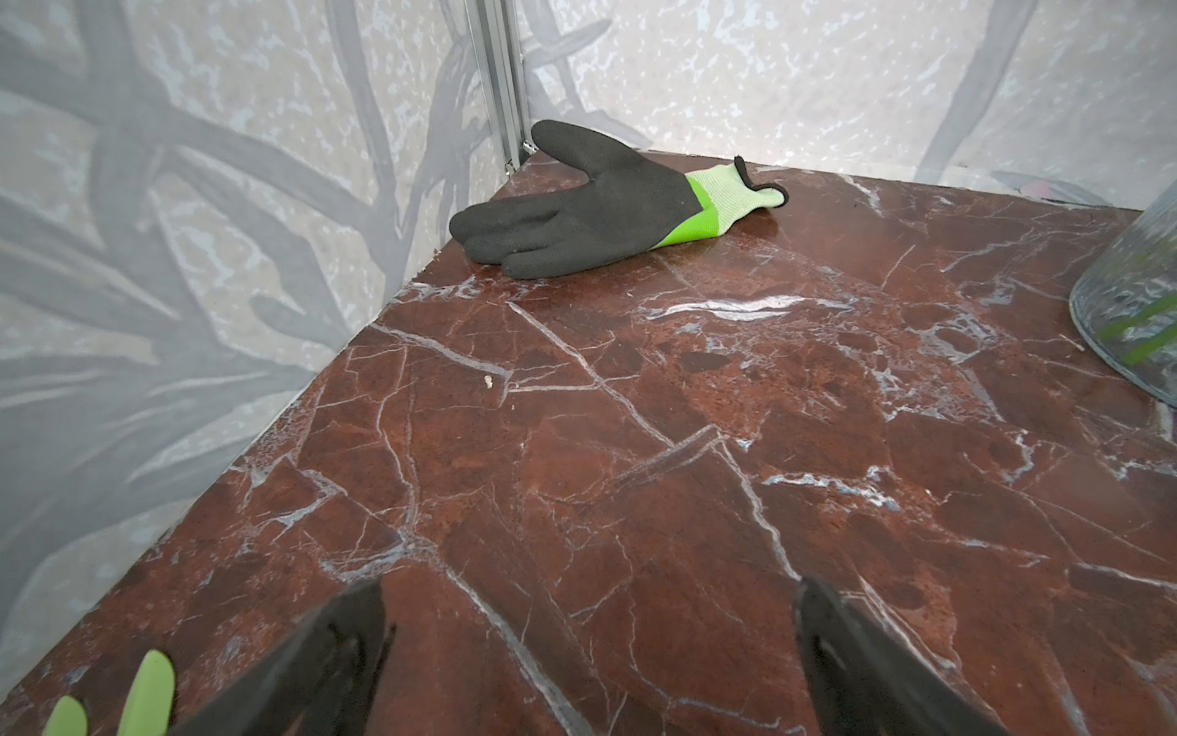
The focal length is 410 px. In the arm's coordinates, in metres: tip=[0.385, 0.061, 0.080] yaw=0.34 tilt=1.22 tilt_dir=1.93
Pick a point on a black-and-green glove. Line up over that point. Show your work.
Black-and-green glove: at (593, 203)
Spot straight below the gripper: (597, 662)
Gap right in the picture: about 0.004 m
Gap up in the picture: about 0.262 m
Picture right, in the arm's axes = (cos(yaw), sin(yaw)) = (cos(0.34), sin(0.34)) = (0.943, 0.333)
Picture up, in the arm's axes = (-sin(yaw), cos(yaw)) = (-0.333, 0.943)
Move = gap right * picture right + gap up * picture up = 0.004 * (0.943, 0.333) + 0.262 * (-0.333, 0.943) = (-0.083, 0.248) m
Goal = tip + move = (0.385, 0.061) + (-0.083, 0.248) = (0.302, 0.309) m
Length of the move = sqrt((-0.083)^2 + 0.248^2) = 0.262 m
Lined up before the move (within 0.02 m)? 0.262 >= 0.02, so no
